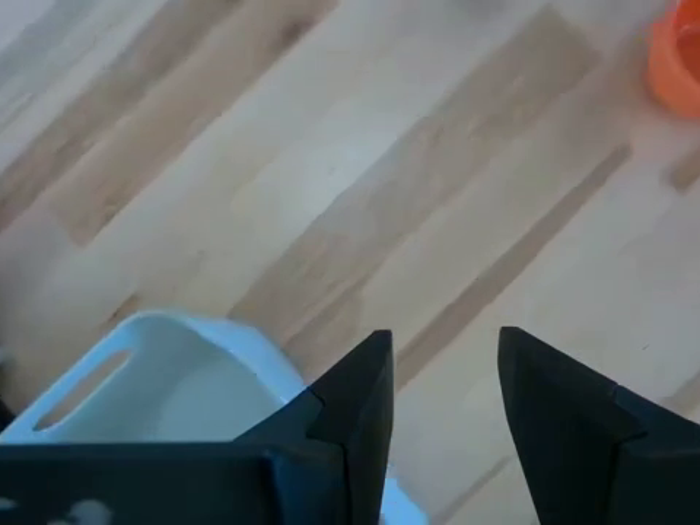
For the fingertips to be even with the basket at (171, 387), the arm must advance 15.5 centimeters.
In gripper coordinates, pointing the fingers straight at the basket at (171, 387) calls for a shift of 15.5 centimeters left and 11.6 centimeters down.
